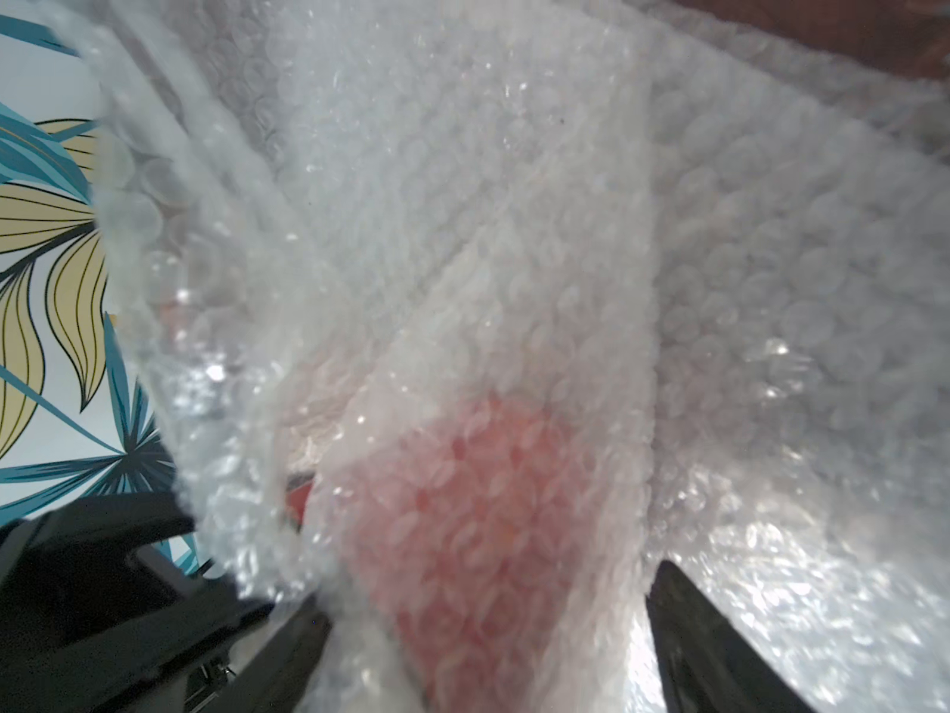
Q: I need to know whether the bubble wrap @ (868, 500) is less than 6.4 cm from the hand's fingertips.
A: No
